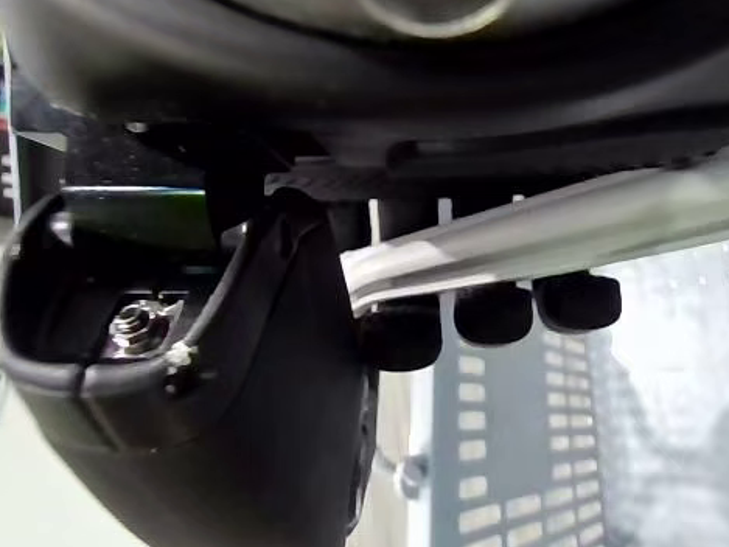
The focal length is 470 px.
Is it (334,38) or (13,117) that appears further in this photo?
(13,117)

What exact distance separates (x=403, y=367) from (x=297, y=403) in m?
0.037

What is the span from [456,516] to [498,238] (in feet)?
0.490

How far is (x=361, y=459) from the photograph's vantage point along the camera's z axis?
0.338 feet

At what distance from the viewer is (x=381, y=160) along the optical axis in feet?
0.215

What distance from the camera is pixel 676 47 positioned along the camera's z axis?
0.046m

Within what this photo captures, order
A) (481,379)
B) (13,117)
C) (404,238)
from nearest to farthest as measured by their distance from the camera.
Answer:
(13,117)
(404,238)
(481,379)

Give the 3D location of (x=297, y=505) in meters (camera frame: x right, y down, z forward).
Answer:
(-0.011, 0.038, 0.079)

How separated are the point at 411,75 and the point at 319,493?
70mm

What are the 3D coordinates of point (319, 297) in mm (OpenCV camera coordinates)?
(-7, 4, 77)

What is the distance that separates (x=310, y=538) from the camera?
86 mm

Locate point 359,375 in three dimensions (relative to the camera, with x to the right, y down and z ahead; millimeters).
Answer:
(-1, 21, 96)

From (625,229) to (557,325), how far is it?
46 mm

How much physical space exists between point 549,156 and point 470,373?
15.9 cm

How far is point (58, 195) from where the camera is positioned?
67mm

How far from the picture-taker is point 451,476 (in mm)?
192

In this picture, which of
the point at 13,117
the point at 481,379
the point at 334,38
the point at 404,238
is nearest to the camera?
the point at 334,38

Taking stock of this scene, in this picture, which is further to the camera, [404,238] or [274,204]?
[404,238]

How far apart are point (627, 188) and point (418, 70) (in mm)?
43

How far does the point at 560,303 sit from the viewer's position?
113mm

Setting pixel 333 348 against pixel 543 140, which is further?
pixel 333 348

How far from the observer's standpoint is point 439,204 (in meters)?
0.099

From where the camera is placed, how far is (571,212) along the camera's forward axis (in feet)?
0.254
